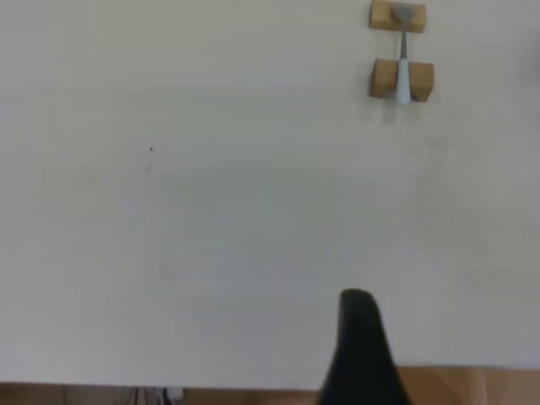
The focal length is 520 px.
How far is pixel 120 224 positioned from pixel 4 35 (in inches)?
10.84

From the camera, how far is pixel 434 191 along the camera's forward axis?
0.523 meters

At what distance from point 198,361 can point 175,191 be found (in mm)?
167

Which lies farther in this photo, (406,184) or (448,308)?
(406,184)

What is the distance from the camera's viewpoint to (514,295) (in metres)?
0.486

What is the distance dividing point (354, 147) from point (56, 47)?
35.1 cm

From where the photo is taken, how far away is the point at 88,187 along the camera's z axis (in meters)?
0.522

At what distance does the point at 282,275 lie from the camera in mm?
491

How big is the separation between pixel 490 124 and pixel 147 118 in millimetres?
364

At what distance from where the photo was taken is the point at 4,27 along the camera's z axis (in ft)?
1.948

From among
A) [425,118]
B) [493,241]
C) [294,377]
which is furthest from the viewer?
[425,118]

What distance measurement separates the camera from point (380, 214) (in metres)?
0.514

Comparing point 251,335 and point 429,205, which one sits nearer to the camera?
point 251,335

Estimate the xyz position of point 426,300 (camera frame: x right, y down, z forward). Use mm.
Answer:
(140, 86, 483)

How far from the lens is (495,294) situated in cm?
48.6

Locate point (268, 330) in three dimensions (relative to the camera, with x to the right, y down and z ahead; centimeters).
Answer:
(-0.6, 11.1, 47.3)

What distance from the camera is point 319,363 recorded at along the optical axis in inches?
18.23

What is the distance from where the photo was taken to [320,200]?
1.702 ft

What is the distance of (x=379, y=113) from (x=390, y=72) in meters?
0.044

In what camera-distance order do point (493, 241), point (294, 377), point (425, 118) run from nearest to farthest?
point (294, 377), point (493, 241), point (425, 118)

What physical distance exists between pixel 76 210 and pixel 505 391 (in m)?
0.433

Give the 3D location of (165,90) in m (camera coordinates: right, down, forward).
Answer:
(-0.119, -0.129, 0.564)
